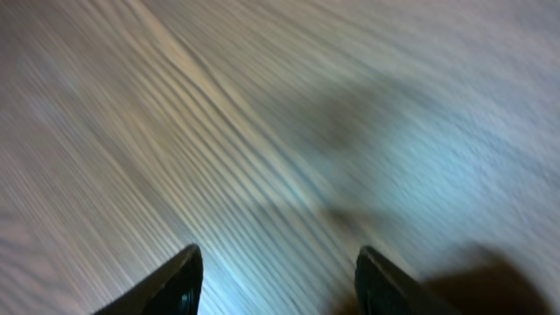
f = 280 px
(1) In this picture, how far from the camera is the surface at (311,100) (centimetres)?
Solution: 14.4
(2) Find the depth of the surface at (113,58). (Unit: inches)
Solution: 6.8
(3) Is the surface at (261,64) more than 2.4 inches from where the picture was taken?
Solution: Yes
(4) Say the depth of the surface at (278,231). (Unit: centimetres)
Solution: 14.7
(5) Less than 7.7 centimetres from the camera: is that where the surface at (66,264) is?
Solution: No
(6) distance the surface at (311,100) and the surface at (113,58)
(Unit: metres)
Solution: 0.126
